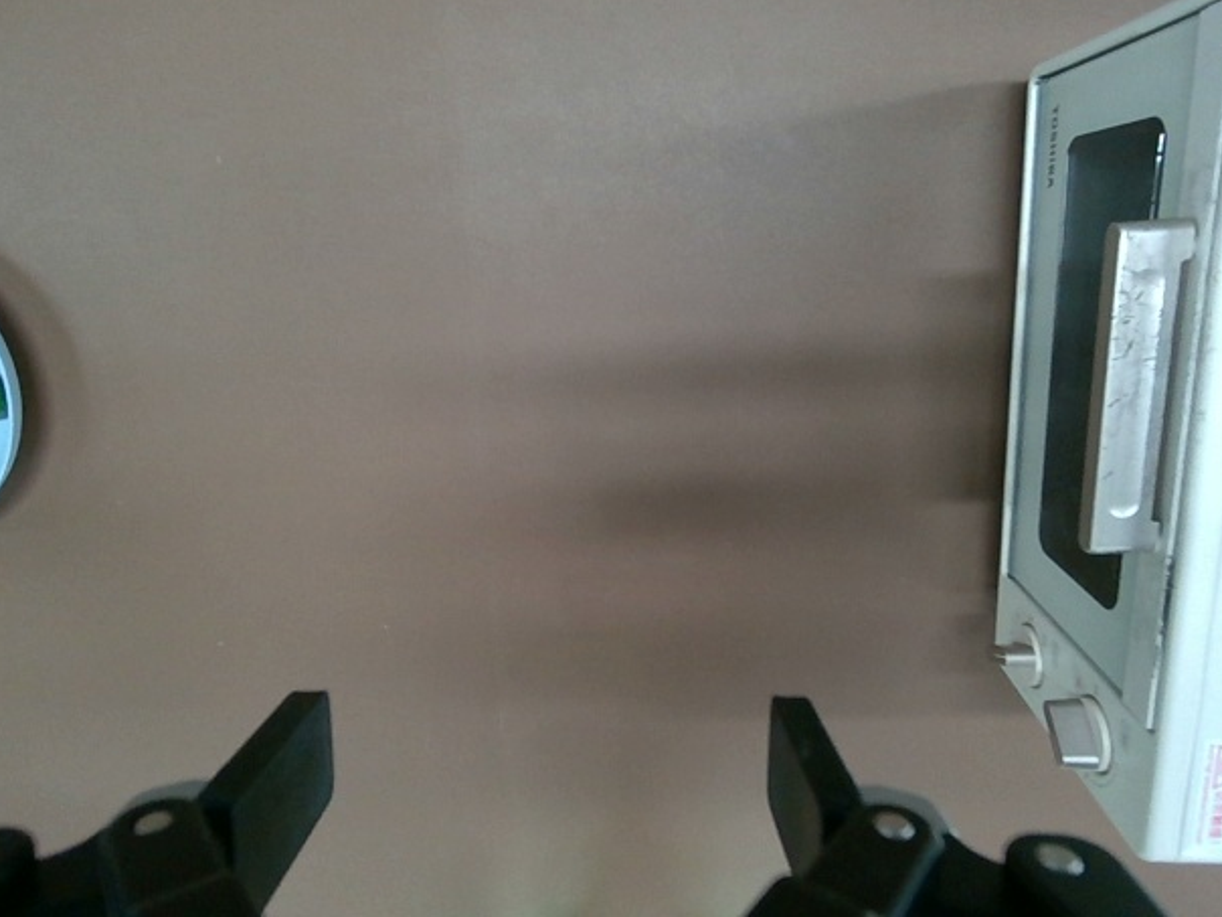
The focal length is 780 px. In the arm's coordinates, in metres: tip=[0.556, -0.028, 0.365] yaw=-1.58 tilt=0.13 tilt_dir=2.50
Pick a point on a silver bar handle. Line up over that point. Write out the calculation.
Silver bar handle: pixel (1146, 254)
Spot straight below the gripper: (644, 382)
Error right in the picture: about 0.199 m
Error up in the picture: about 0.080 m
Picture right, in the arm's axes = (cos(yaw), sin(yaw)) = (cos(-1.58), sin(-1.58)) = (-0.009, -1.000)
Picture up, in the arm's axes = (-sin(yaw), cos(yaw)) = (1.000, -0.009)
Move = error right * picture right + error up * picture up = 0.199 * (-0.009, -1.000) + 0.080 * (1.000, -0.009) = (0.078, -0.200) m
New position = tip + move = (0.556, -0.028) + (0.078, -0.200) = (0.634, -0.228) m
Distance to move = sqrt(0.078^2 + (-0.200)^2) = 0.215 m
Lined up to begin with (within 0.02 m)? 0.215 >= 0.02, so no
